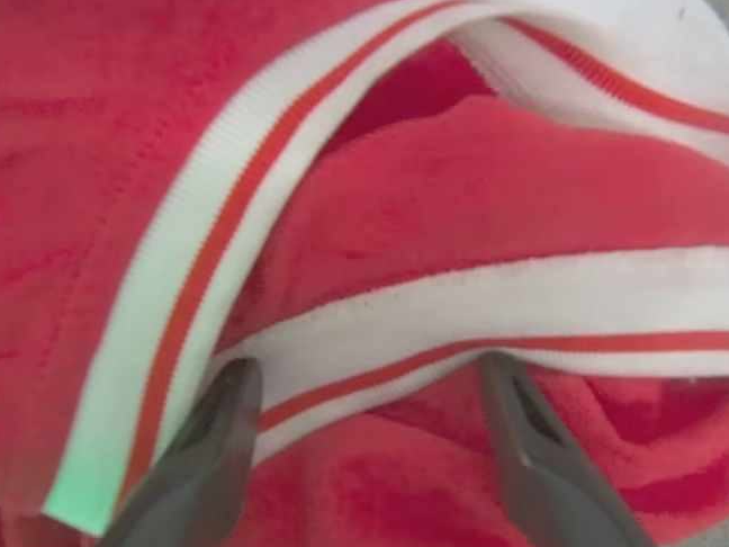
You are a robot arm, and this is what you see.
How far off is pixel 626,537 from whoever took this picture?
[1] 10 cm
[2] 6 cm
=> [2] 6 cm
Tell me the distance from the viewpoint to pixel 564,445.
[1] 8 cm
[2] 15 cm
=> [1] 8 cm
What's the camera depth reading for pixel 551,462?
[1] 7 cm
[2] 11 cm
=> [1] 7 cm
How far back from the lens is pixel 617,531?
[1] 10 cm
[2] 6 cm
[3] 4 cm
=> [2] 6 cm
